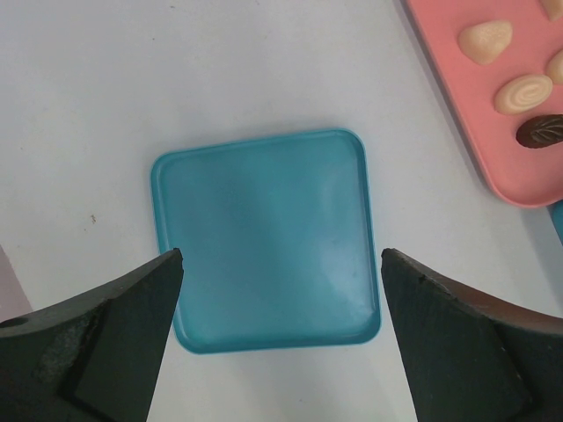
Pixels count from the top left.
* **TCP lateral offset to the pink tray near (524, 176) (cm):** right by 20
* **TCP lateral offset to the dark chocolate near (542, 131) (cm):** right by 20
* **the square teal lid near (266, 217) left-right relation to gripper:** left
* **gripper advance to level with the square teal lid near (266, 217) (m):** 0.11
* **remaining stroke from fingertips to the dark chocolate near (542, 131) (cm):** 13
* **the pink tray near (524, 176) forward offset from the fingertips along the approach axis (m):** 0.12
